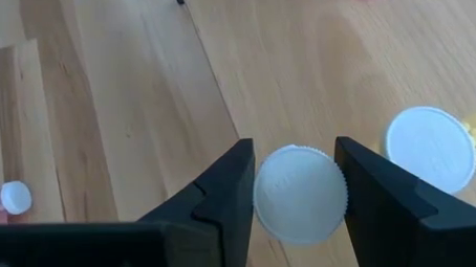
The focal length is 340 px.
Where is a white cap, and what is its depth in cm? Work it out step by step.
Position in the image: (300, 196)
Edges: (300, 147), (300, 244)
Apparent span = 244 - 147 = 97 px
Real span: about 2.5 cm
Depth = focal length * real span / apparent span = 340 * 2.5 / 97 = 8.8 cm
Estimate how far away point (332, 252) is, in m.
0.143
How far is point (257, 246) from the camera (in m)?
0.279
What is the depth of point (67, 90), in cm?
33.2
